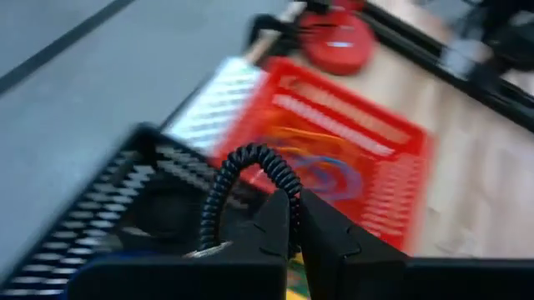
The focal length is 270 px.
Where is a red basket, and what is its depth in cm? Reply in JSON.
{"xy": [355, 150], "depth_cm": 25.6}
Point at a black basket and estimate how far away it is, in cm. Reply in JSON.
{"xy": [130, 213], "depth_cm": 20.6}
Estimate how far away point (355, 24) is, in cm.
51.5
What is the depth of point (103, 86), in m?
1.314
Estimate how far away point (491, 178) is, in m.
0.474
